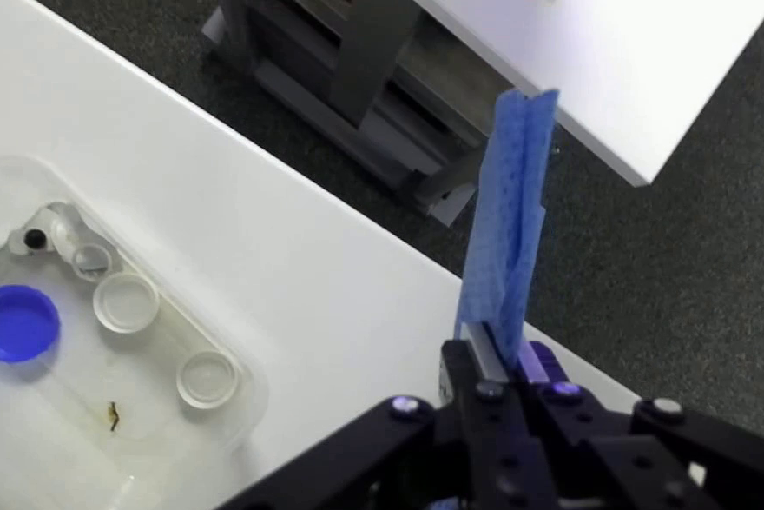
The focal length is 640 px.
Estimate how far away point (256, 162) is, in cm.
35.1
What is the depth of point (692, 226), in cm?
135.9
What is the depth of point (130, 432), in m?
0.344
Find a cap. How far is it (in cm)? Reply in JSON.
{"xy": [16, 321], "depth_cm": 32.7}
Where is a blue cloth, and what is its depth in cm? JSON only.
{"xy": [510, 212], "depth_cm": 15.9}
